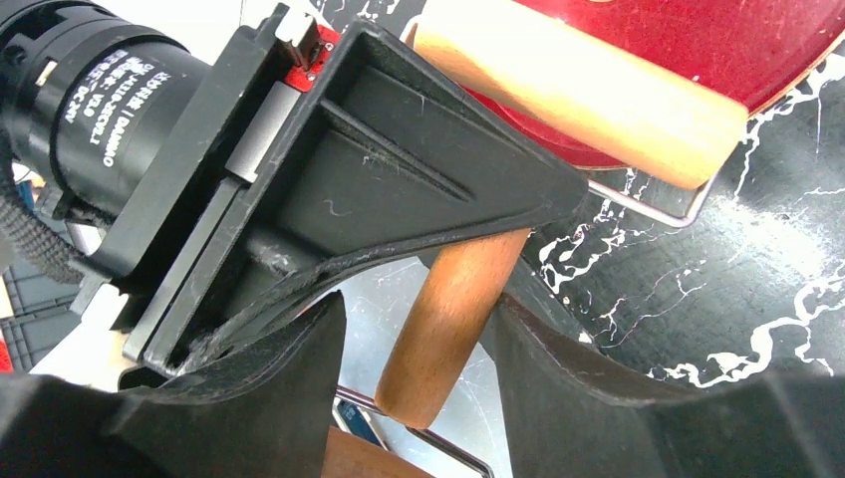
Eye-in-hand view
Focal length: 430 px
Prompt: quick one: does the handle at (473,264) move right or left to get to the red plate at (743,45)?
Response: right

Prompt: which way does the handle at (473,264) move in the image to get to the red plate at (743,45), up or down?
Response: up

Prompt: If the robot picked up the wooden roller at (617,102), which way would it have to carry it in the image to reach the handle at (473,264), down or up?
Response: down

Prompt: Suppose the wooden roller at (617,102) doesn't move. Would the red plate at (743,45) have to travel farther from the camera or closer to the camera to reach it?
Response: closer

